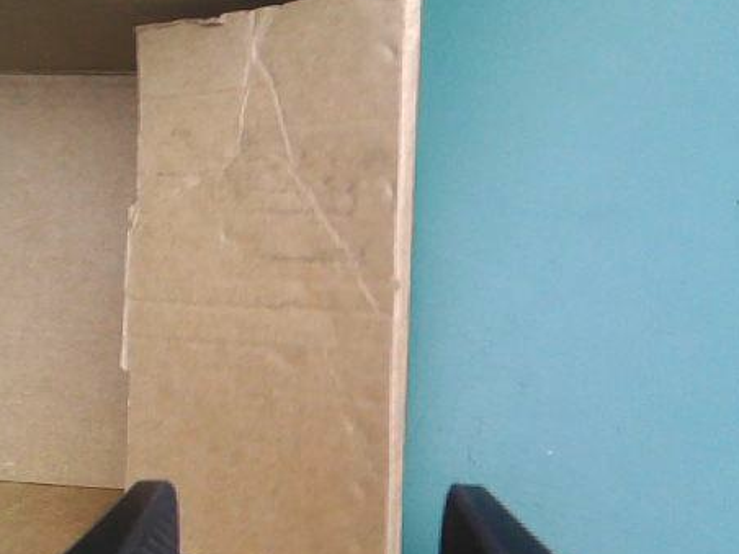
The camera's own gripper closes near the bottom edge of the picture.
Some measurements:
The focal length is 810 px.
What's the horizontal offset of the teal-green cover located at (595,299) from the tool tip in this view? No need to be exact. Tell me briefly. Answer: Estimate: 5 inches right.
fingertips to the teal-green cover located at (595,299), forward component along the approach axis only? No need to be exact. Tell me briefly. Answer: 9 inches along the approach axis.
